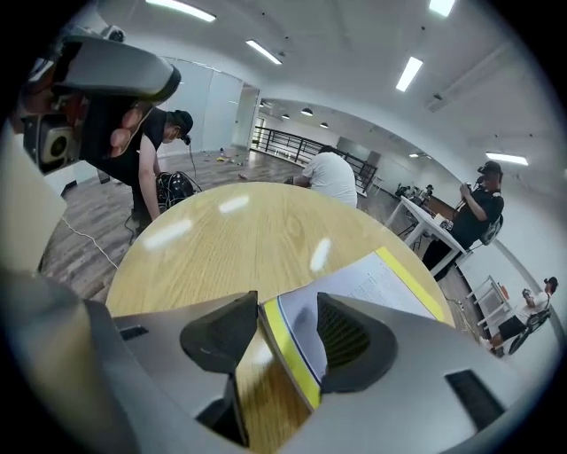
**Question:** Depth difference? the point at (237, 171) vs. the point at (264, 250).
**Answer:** 222.9 cm

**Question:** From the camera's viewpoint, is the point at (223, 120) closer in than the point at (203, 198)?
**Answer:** no

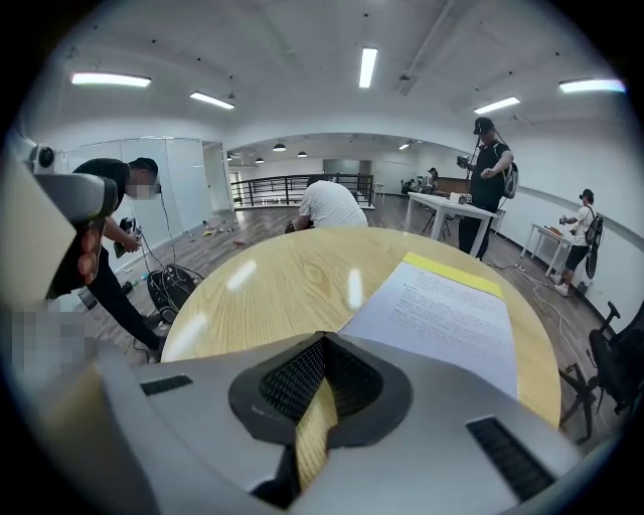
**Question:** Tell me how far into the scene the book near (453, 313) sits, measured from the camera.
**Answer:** 17.4 cm

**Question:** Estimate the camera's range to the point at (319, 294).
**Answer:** 22.9 cm

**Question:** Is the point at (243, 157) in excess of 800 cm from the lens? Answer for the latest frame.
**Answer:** no

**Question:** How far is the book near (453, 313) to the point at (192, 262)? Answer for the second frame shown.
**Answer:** 247.7 cm

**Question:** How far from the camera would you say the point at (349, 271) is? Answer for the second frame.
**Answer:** 27.6 cm

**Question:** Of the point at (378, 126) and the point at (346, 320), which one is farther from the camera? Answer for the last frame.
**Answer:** the point at (378, 126)

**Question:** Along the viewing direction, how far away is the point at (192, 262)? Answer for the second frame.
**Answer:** 166.5 cm

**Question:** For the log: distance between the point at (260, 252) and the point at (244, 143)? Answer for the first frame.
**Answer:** 531.7 cm

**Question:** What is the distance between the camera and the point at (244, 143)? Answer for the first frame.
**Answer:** 424.5 cm

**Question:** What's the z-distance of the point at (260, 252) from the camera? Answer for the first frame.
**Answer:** 18.8 cm

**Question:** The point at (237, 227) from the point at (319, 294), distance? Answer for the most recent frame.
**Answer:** 324.0 cm

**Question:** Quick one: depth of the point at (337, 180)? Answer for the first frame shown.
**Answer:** 106.7 cm

